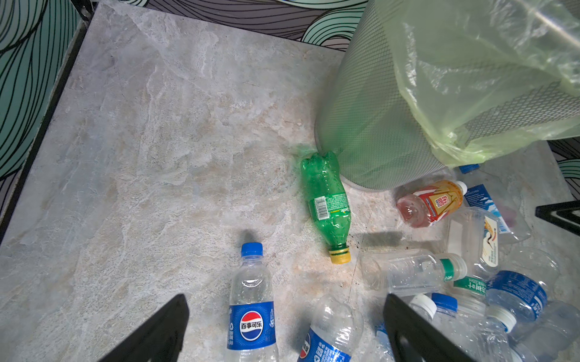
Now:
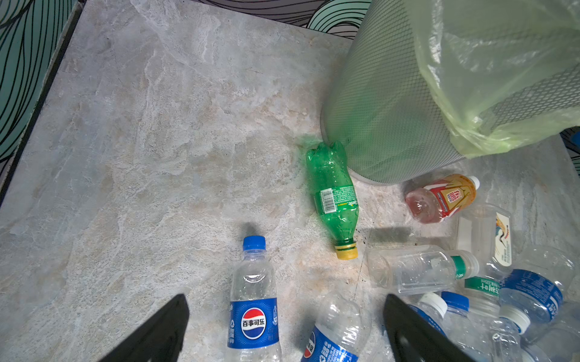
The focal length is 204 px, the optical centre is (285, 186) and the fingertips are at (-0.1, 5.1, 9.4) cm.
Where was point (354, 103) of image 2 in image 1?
[345, 116]
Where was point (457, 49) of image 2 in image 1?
[430, 75]
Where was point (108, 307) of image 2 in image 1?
[113, 313]
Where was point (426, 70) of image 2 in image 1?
[405, 91]
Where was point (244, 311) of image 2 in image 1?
[242, 314]
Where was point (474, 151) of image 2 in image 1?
[453, 162]
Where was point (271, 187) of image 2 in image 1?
[268, 195]
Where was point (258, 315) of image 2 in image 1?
[255, 318]
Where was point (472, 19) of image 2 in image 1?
[440, 50]
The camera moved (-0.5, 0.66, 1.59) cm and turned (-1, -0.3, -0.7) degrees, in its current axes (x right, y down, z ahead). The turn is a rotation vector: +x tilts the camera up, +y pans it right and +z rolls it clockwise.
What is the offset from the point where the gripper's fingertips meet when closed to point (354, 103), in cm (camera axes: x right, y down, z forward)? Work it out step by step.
Match in image 1: (345, 116)
Lens distortion: small, but non-square pixels can throw off triangulation
Depth by eye ~ 27.4 cm
Right of the camera ~ 9.2 cm
Down from the camera ~ -10.4 cm
Offset = (right, down, depth) - fingertips = (9.2, -10.4, 27.4) - (-0.1, 5.1, 9.4) = (9.3, -15.5, 18.0) cm
Is that point where the fingertips would close? no
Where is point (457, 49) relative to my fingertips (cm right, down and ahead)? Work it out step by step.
Match in image 1: (430, 75)
Lens distortion: small
Corrected for the turn = (430, 75) rotated by (1, 0.3, 0.7) degrees = (434, 72)
Parallax in x = 434 - 457 = -23 px
Pixels from centre = 434 - 285 = 149 px
Depth = (focal length * move right - pixels from centre * move ahead) / parallax = (204 * (-0.5) - 149 * 1.59) / (-23) = (-102 - 236.91) / (-23) = -338.91 / (-23) = 14.7 cm
Right of the camera ~ 12.4 cm
Down from the camera ~ -9.3 cm
Offset = (right, down, depth) - fingertips = (12.4, -9.3, 14.7) - (-0.1, 5.1, 9.4) = (12.5, -14.4, 5.3) cm
Is that point where the fingertips would close? no
